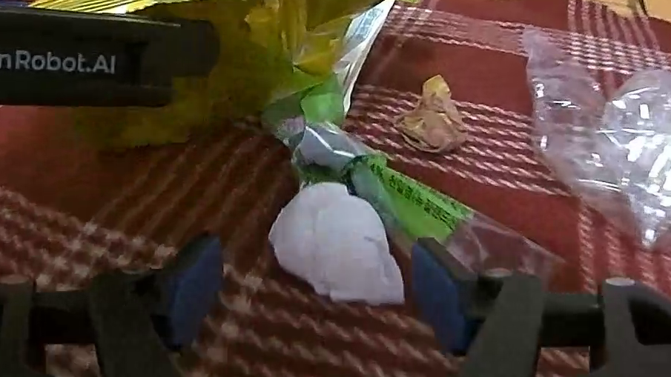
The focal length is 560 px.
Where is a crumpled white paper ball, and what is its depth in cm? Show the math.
Position in the image: (339, 247)
Opposite edges: (316, 292), (375, 210)
Apparent size = √((375 - 316)² + (292 - 210)²) = 101 px
Actual size ≈ 3.5 cm
Depth = focal length · actual size / apparent size = 560 · 3.5 / 101 = 19.4 cm
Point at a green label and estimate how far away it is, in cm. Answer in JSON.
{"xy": [402, 202], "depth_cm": 20.2}
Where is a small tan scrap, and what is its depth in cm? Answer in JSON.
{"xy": [431, 113], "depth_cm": 27.5}
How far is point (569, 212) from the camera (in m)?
0.23
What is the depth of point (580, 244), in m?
0.21
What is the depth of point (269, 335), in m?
0.17
